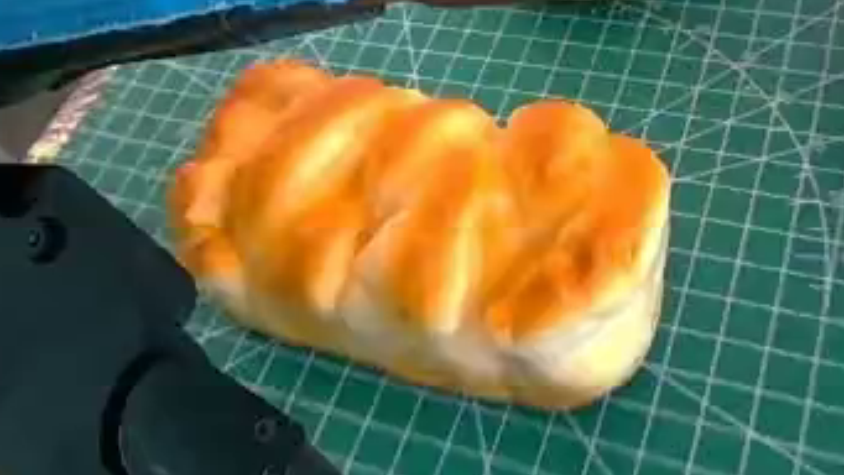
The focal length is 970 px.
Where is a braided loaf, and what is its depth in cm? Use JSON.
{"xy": [422, 253], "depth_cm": 18.8}
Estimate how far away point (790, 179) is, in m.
0.225
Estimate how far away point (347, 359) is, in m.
0.221
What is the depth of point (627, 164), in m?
0.190
